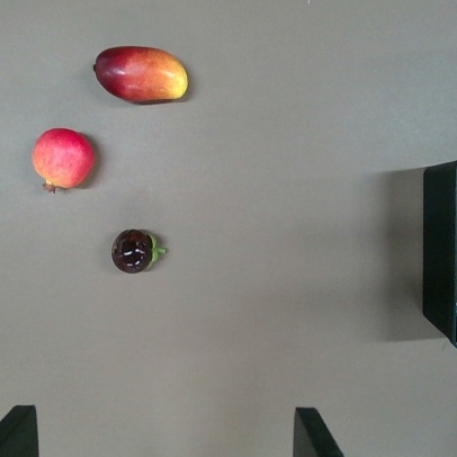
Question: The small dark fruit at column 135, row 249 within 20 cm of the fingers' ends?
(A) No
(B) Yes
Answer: A

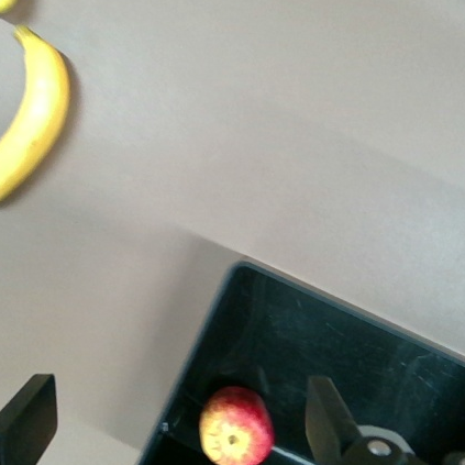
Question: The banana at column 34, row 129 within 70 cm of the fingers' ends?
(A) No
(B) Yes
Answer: B

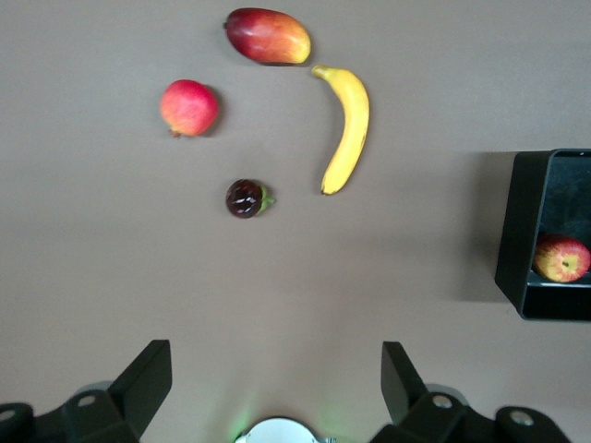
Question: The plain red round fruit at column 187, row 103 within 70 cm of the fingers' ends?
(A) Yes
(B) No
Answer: A

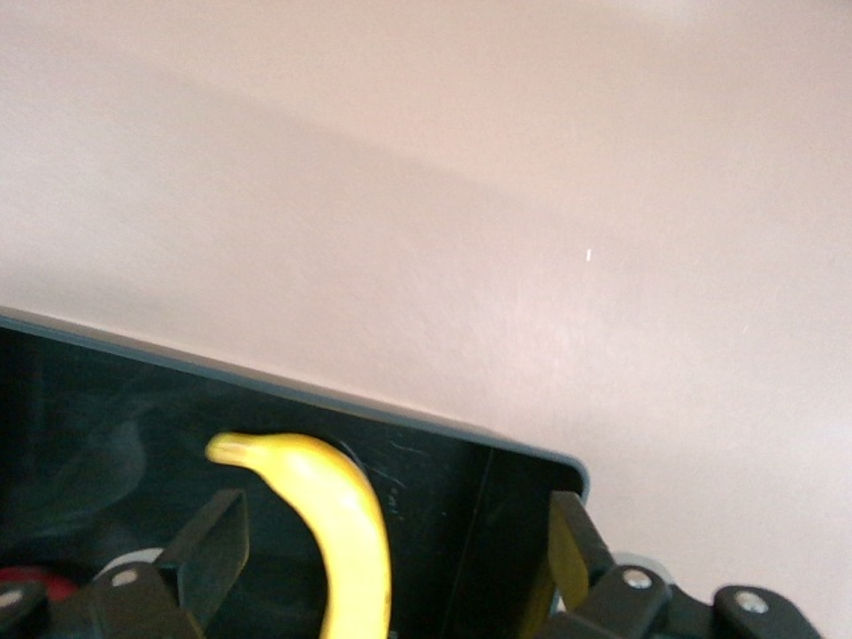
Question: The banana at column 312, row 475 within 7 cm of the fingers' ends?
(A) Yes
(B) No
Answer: B

